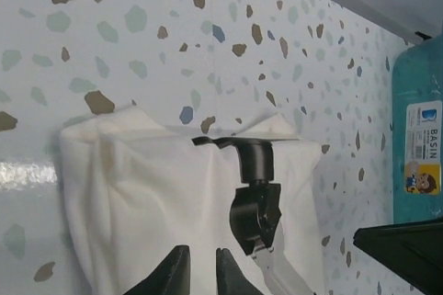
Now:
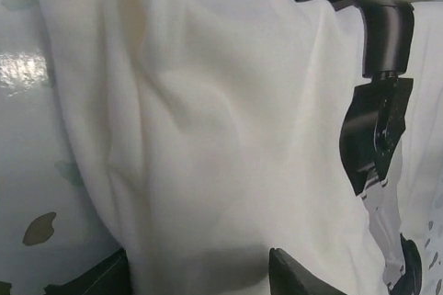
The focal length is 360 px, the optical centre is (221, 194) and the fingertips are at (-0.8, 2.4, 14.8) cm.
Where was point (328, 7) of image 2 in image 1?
[215, 147]
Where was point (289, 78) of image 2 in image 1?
[193, 185]
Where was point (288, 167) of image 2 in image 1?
[198, 236]
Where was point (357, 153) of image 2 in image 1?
[244, 228]
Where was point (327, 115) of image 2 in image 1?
[221, 205]
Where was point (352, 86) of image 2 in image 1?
[234, 188]
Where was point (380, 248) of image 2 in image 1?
out of view
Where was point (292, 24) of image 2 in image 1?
[193, 157]
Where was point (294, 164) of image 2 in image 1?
[202, 234]
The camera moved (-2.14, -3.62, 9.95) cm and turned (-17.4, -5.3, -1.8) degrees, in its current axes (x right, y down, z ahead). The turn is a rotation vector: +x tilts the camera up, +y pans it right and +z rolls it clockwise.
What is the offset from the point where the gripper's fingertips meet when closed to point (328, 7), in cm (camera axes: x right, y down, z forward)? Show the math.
In image 1: (215, 147)
Lens distortion: small
Corrected for the turn = (215, 147) rotated by (17.4, 5.3, 1.8) degrees = (253, 27)
Shift in x = 253 - 328 = -75 px
Pixels from centre = 253 - 221 = 32 px
Depth = (focal length × move right - pixels from centre × move ahead) / shift = (360 × (-2.14) - 32 × 9.95) / (-75) = (-770.4 - 318.4) / (-75) = -1088.8 / (-75) = 14.5 cm
Right of the camera = (x - centre x) × depth / focal length = (328 - 221) × 14.5 / 360 = 4.3 cm
Down from the camera = (y - centre y) × depth / focal length = (7 - 194) × 14.5 / 360 = -7.5 cm
Offset = (right, down, depth) - fingertips = (4.3, -7.5, 14.5) - (-0.8, 2.4, 14.8) = (5.1, -9.9, -0.3) cm
Between the fingers? no
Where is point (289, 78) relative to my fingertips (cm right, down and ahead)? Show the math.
In image 1: (193, 185)
Lens distortion: small
Corrected for the turn = (193, 185) rotated by (17.4, 5.3, 1.8) degrees = (228, 71)
Shift in x = 228 - 289 = -61 px
Pixels from centre = 228 - 221 = 7 px
Depth = (focal length × move right - pixels from centre × move ahead) / shift = (360 × (-2.14) - 7 × 9.95) / (-61) = (-770.4 - 69.65) / (-61) = -840.05 / (-61) = 13.8 cm
Right of the camera = (x - centre x) × depth / focal length = (289 - 221) × 13.8 / 360 = 2.6 cm
Down from the camera = (y - centre y) × depth / focal length = (78 - 194) × 13.8 / 360 = -4.4 cm
Offset = (right, down, depth) - fingertips = (2.6, -4.4, 13.8) - (-0.8, 2.4, 14.8) = (3.4, -6.8, -1.0) cm
Between the fingers? no
